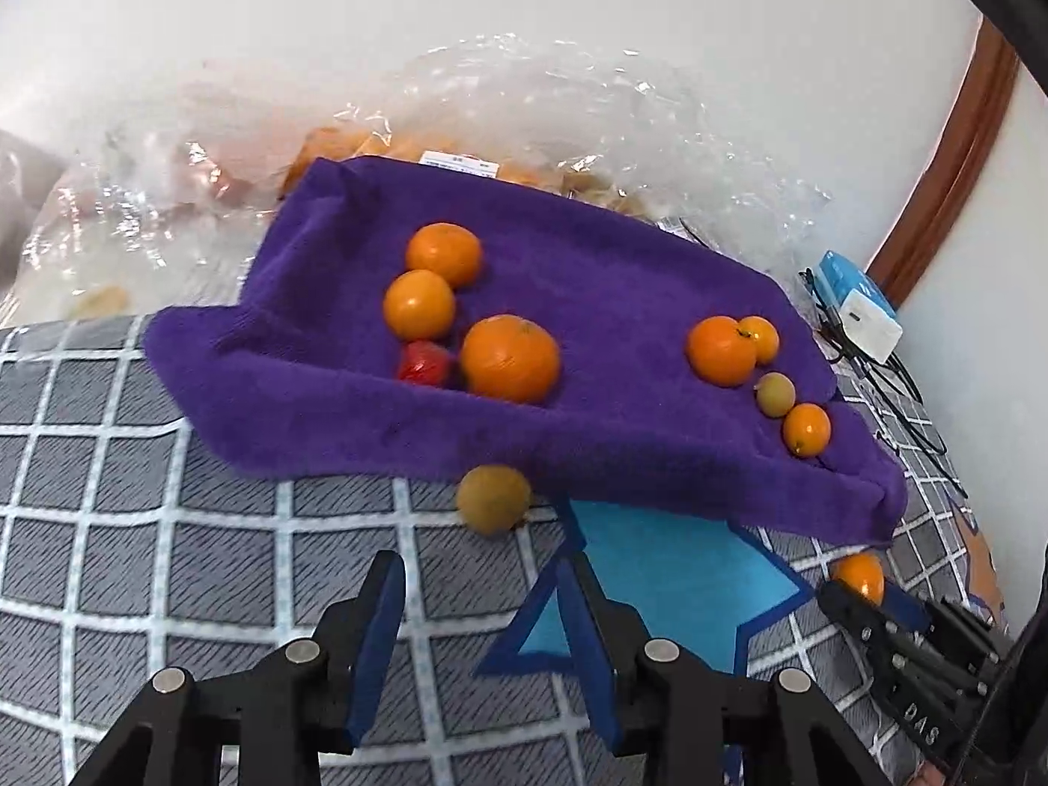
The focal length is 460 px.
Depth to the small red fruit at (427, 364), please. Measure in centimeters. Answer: 17.3 centimeters
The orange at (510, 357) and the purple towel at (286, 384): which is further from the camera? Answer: the orange
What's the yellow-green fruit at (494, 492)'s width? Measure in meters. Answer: 0.024 meters
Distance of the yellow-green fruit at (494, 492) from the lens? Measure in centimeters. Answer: 15.1 centimeters
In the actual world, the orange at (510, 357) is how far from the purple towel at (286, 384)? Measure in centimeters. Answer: 8.3 centimeters
